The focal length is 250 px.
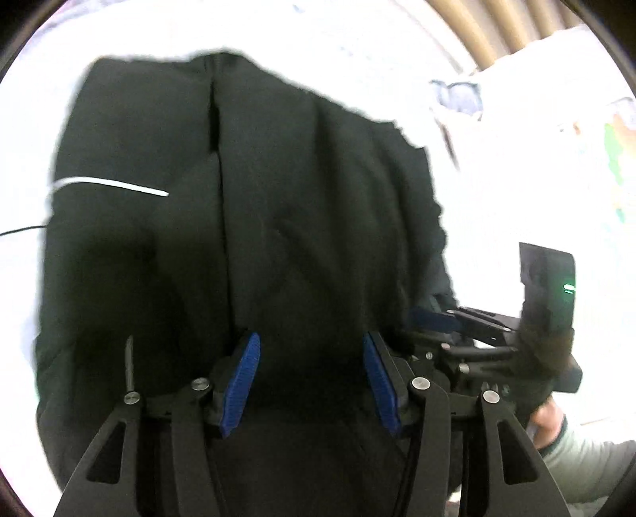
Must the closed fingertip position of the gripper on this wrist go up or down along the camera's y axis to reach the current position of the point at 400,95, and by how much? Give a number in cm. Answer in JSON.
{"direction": "up", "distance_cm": 50.6}

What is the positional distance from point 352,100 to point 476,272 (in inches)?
18.05

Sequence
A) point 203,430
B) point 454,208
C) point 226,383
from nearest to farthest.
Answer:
1. point 203,430
2. point 226,383
3. point 454,208

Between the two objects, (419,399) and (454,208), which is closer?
(419,399)

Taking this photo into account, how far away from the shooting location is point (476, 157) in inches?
22.88

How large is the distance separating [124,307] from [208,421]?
0.084m

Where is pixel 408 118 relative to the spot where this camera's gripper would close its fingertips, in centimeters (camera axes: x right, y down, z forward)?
(23.2, -40.8, 36.0)

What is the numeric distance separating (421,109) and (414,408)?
0.794 m

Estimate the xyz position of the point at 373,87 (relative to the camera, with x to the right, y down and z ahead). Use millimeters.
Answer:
(135, -412, 432)

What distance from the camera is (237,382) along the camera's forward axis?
0.081m

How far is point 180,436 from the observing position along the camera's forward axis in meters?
0.048

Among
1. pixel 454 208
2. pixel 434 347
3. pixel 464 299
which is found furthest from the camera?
pixel 454 208

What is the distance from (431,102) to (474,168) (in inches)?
11.31

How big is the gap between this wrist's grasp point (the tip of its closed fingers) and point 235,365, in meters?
0.053

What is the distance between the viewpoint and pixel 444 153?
1.885 feet

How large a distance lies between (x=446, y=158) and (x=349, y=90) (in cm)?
37.0

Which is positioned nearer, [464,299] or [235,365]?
[235,365]

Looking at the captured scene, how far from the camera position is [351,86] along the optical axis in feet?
1.220

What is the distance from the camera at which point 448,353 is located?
13.4 cm

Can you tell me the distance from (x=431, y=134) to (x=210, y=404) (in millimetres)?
745

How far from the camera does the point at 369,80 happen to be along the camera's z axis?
1.411 ft

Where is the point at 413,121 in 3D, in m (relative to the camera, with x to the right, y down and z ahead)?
(0.256, -0.381, 0.509)

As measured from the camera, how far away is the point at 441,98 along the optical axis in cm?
65.1

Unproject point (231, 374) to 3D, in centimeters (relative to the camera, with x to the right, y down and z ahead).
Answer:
(-3.1, 3.9, 8.2)

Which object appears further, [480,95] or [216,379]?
[480,95]

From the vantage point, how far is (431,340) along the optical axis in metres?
0.147

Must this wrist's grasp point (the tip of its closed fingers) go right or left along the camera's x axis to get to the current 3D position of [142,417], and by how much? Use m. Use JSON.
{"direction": "left", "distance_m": 0.054}
